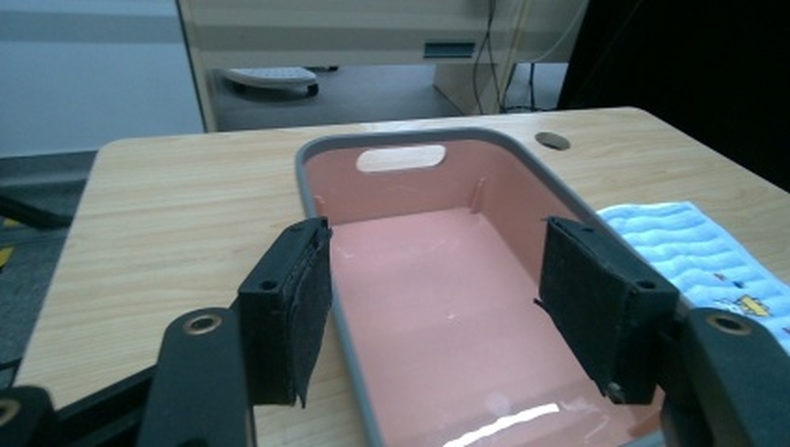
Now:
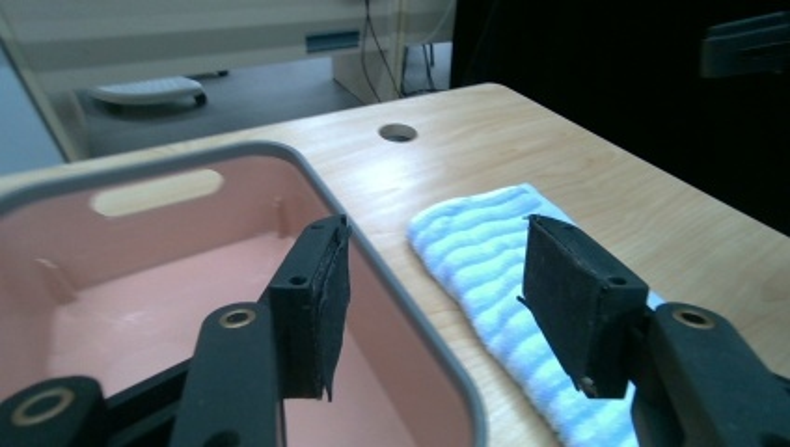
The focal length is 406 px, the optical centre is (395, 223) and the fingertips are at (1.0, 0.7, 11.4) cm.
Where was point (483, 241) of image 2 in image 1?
[655, 244]
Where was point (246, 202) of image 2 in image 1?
[456, 177]
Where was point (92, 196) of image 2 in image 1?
[361, 152]
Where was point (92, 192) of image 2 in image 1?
[363, 149]
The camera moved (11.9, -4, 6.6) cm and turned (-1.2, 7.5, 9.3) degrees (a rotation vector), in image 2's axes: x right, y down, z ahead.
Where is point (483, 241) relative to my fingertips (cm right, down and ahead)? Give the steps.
In image 1: (655, 244)
Lens distortion: small
With the camera's turn undone = (655, 244) rotated by (1.2, -7.5, -9.3) degrees = (585, 199)
Parallax in x = 585 − 483 = 102 px
Pixels from centre = 585 − 395 = 190 px
Depth = (focal length × move right − pixels from centre × move ahead) / parallax = (406 × 11.9 − 190 × 6.6) / 102 = (4831.4 − 1254) / 102 = 3577.4 / 102 = 35.1 cm
Right of the camera = (x − centre x) × depth / focal length = (483 − 395) × 35.1 / 406 = 7.6 cm
Down from the camera = (y − centre y) × depth / focal length = (241 − 223) × 35.1 / 406 = 1.6 cm
Offset = (right, down, depth) − fingertips = (7.6, 1.6, 35.1) − (1.0, 0.7, 11.4) = (6.6, 0.9, 23.7) cm
Between the fingers? no
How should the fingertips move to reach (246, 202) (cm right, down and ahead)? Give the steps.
In image 1: (456, 177)
Lens distortion: small
With the camera's turn undone = (456, 177) rotated by (1.2, -7.5, -9.3) degrees = (394, 164)
Parallax in x = 394 − 246 = 148 px
Pixels from centre = 394 − 395 = -1 px
Depth = (focal length × move right − pixels from centre × move ahead) / parallax = (406 × 11.9 − (-1) × 6.6) / 148 = (4831.4 − (-6.6)) / 148 = 4838 / 148 = 32.7 cm
Right of the camera = (x − centre x) × depth / focal length = (246 − 395) × 32.7 / 406 = -12.0 cm
Down from the camera = (y − centre y) × depth / focal length = (202 − 223) × 32.7 / 406 = -1.7 cm
Offset = (right, down, depth) − fingertips = (-12.0, -1.7, 32.7) − (1.0, 0.7, 11.4) = (-13.0, -2.4, 21.3) cm
Between the fingers? no
